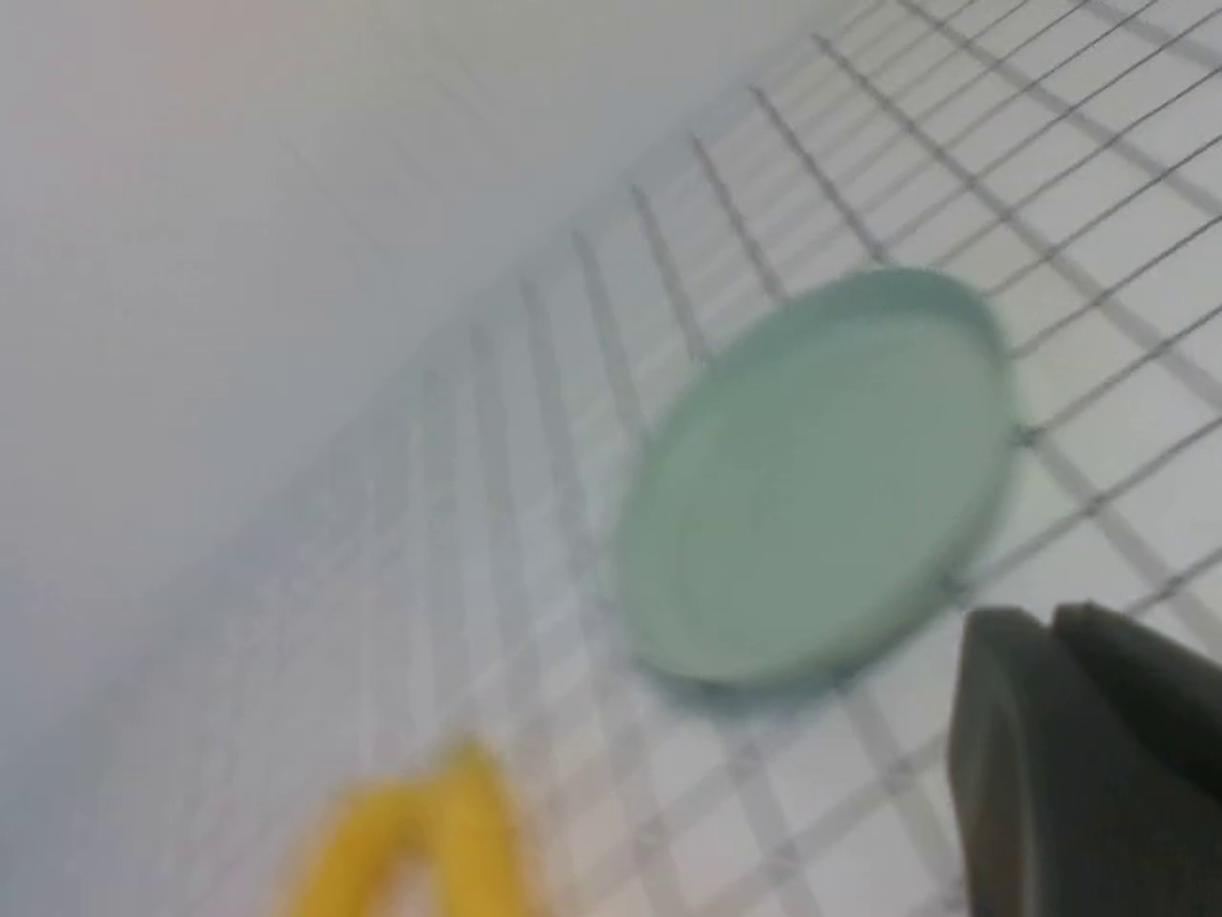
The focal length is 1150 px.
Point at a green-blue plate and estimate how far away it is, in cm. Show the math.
Location: (821, 480)
Endpoints: (629, 633), (1005, 347)
Apparent span = √((1005 - 629)² + (633 - 347)²) = 472 px
Physical span ≈ 17.3 cm
Distance from the camera = focal length · physical span / apparent span = 1150 · 17.3 / 472 = 42.2 cm
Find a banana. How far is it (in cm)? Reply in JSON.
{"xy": [411, 841], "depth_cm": 49.6}
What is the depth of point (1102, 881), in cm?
7.1
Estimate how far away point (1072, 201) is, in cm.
45.0
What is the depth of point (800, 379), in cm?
49.1
